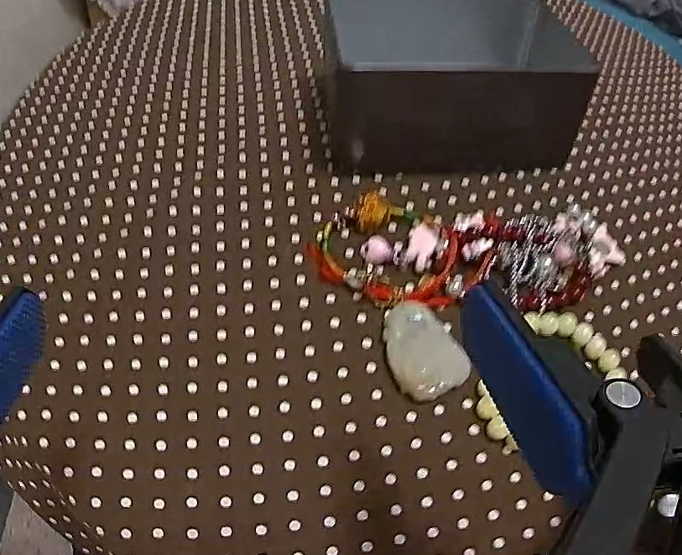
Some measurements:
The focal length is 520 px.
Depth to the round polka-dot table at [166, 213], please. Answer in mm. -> I'd estimate 247 mm.
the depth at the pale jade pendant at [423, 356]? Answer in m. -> Around 0.203 m.
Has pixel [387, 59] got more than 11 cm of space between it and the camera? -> Yes.
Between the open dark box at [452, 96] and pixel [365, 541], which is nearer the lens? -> Pixel [365, 541], I think.
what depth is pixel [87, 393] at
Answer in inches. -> Depth: 7.4 in.
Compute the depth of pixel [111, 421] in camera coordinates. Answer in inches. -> Pixel [111, 421] sits about 7.2 in away.
